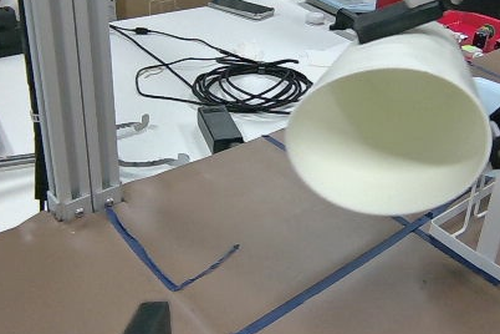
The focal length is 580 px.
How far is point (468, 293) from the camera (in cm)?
53.3
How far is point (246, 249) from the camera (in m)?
0.558
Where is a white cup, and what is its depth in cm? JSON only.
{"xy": [387, 136], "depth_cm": 29.4}
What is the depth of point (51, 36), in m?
0.475
